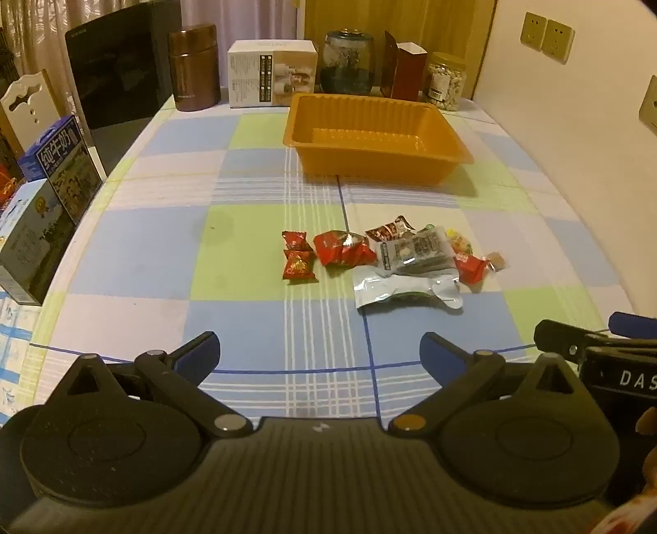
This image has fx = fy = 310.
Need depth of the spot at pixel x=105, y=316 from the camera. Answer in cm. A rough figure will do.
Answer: 27
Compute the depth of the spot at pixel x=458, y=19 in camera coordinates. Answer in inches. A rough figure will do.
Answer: 22
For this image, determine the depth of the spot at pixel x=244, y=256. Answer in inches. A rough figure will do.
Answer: 13
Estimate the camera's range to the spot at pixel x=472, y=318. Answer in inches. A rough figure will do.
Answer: 12
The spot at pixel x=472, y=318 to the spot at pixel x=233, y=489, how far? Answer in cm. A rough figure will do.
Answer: 31
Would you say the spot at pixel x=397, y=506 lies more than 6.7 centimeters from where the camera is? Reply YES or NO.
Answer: NO.
